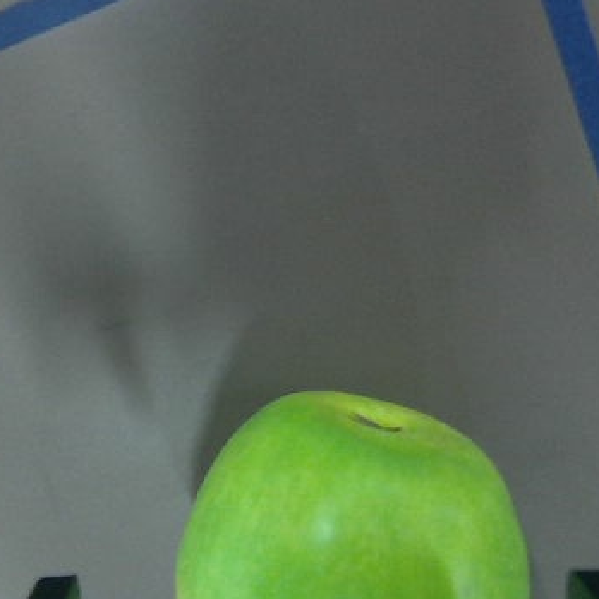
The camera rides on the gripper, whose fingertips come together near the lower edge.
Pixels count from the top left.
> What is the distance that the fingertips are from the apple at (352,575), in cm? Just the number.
1.0
